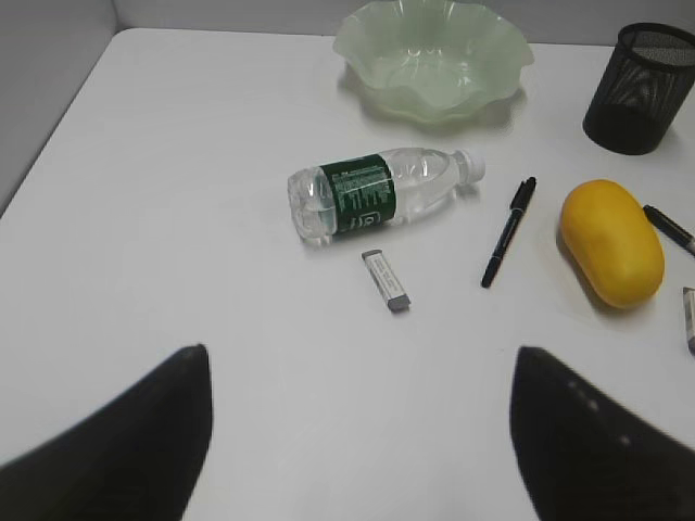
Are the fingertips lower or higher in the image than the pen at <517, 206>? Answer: lower
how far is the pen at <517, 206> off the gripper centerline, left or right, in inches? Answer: right by 5.8
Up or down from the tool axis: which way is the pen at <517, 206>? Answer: down
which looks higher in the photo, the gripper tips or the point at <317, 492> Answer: the gripper tips
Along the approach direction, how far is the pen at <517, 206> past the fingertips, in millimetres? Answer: 360
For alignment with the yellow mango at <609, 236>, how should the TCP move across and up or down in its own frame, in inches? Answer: right by 7.6; down by 2.8
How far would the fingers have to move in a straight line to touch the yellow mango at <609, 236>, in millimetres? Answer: 350
